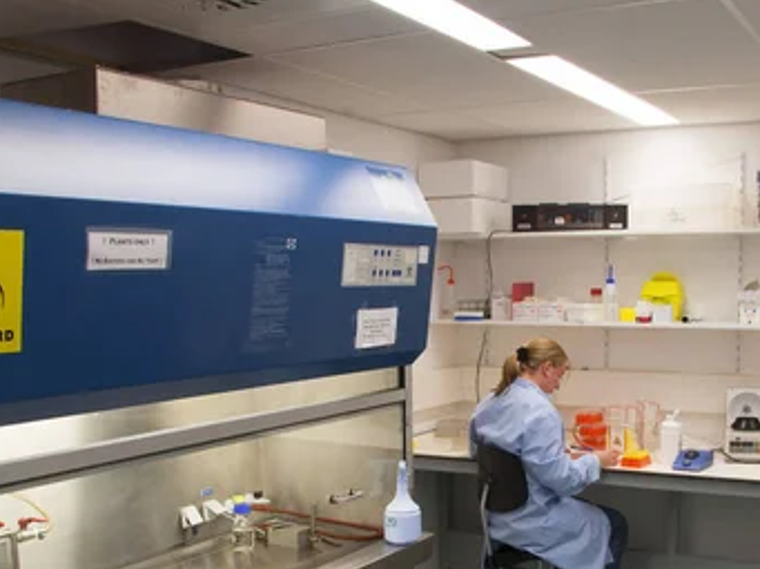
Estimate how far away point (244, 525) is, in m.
2.816
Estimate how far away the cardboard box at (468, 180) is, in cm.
420.3
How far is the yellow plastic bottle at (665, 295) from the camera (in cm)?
421.9
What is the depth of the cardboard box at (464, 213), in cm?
421.5
